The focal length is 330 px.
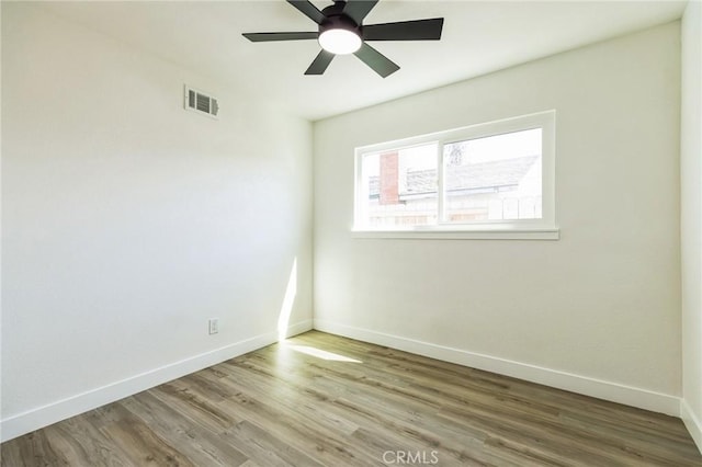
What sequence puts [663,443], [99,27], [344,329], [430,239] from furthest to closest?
[344,329]
[430,239]
[99,27]
[663,443]

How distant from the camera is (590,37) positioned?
223cm

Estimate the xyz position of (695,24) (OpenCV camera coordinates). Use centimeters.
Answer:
(189, -114, 181)

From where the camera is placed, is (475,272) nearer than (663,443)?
No

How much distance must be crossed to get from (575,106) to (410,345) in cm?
237

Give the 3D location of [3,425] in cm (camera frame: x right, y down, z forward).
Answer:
(-189, 105, 180)

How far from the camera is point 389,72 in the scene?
2168mm

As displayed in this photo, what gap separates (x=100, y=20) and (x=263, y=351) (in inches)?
111

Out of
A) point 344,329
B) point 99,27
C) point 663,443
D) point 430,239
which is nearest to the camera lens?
point 663,443

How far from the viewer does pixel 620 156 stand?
2217 mm

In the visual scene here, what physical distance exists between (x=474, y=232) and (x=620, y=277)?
1.00m

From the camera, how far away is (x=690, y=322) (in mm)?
1915

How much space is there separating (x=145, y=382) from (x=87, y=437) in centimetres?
55

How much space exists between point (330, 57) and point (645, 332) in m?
2.68

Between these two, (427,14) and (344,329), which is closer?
(427,14)

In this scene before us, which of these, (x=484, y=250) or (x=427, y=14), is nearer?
(x=427, y=14)

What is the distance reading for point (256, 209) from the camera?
3242 millimetres

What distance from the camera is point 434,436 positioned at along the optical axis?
6.11 feet

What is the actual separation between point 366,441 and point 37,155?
8.24ft

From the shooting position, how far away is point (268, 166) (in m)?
3.36

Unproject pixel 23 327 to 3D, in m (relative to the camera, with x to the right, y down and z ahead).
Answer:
(-1.88, 0.54, 1.89)

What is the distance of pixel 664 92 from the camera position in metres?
2.10

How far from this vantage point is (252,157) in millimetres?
3207
